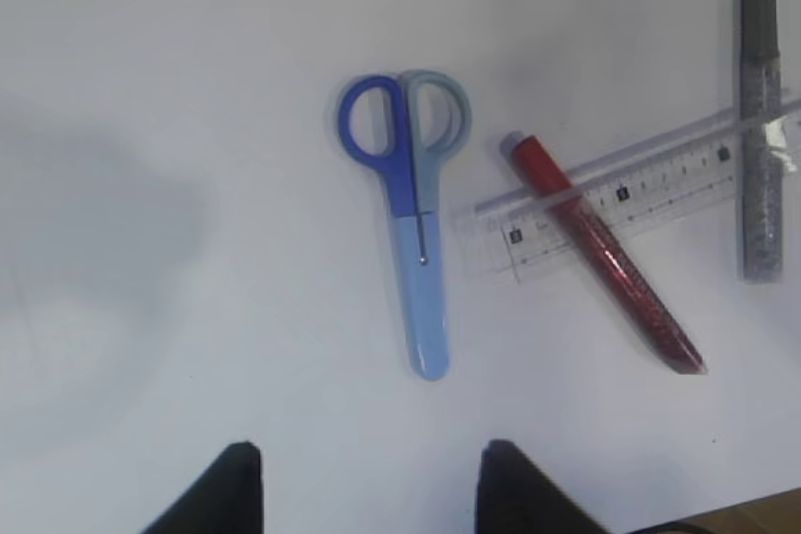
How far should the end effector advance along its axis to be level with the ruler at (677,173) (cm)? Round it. around 19 cm
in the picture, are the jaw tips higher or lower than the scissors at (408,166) lower
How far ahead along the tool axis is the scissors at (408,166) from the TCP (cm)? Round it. around 17 cm
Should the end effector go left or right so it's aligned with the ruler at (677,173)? right
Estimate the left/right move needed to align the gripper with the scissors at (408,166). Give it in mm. right: 16 mm
